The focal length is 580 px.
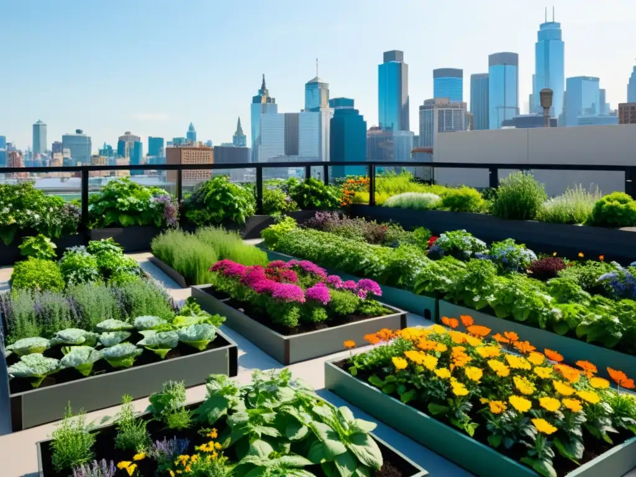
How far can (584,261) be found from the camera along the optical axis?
6.46m

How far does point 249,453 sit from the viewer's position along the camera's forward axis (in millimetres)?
2277

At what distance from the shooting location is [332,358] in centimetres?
399

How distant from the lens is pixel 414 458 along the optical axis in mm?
2771

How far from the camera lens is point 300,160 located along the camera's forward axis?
11.0 metres

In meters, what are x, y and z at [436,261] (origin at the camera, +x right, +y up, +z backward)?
(1.11, -0.22, -5.42)

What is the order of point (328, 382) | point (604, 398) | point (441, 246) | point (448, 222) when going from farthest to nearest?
1. point (448, 222)
2. point (441, 246)
3. point (328, 382)
4. point (604, 398)

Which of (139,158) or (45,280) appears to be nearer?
(45,280)

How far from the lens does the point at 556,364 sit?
2.97 meters

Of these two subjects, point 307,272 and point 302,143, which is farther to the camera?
point 302,143

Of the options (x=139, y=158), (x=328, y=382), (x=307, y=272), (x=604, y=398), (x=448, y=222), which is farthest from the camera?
(x=139, y=158)

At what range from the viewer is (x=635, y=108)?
19.3 meters

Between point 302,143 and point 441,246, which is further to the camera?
point 302,143

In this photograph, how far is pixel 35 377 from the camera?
3170 millimetres

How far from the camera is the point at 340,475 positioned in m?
2.24

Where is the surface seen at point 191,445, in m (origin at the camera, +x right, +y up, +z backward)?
(-0.56, -0.92, -2.58)

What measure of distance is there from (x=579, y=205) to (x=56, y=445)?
252 inches

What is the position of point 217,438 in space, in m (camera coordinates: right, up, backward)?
(-0.45, -0.90, -2.59)

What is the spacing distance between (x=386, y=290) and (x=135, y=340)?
95.7 inches

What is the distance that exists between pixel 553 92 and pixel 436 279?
18.3 metres

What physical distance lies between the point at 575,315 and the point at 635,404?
1.14 m

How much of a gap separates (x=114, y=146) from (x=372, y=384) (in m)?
58.5

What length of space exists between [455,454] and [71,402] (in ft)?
6.74
